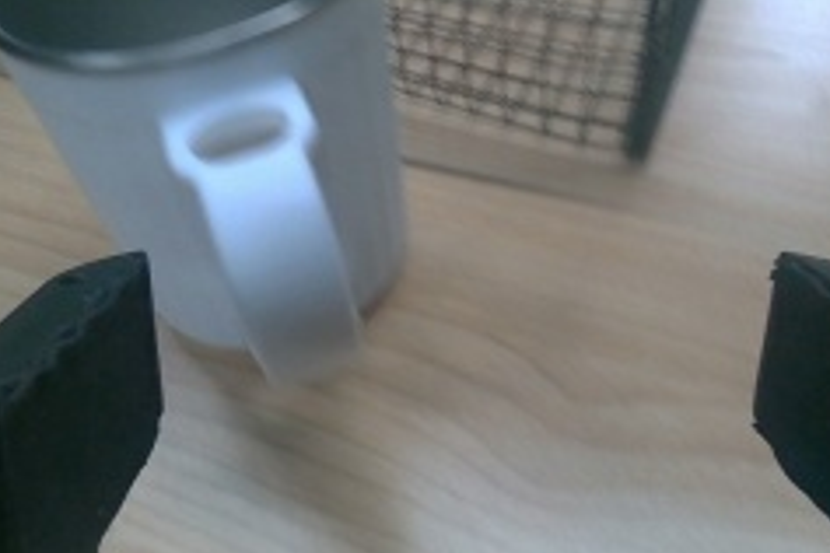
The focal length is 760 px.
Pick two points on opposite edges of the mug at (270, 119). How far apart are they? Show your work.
Physical size ≈ 7.3 cm
Opposite edges: (53, 141), (391, 107)
Size in the image = √((391 - 53)² + (141 - 107)²) = 340 px
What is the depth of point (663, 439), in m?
0.18
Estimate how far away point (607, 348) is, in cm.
20.2
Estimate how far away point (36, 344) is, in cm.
7.0
